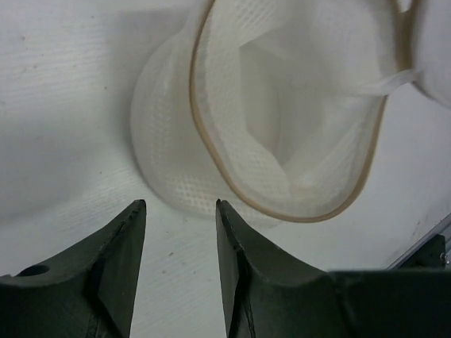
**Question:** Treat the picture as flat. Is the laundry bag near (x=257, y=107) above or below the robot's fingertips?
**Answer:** above

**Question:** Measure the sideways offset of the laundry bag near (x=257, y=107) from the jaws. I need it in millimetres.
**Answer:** 59 mm to the right

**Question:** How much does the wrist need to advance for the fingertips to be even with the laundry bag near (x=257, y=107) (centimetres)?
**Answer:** 13.4 cm

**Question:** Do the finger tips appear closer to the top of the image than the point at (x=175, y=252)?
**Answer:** yes

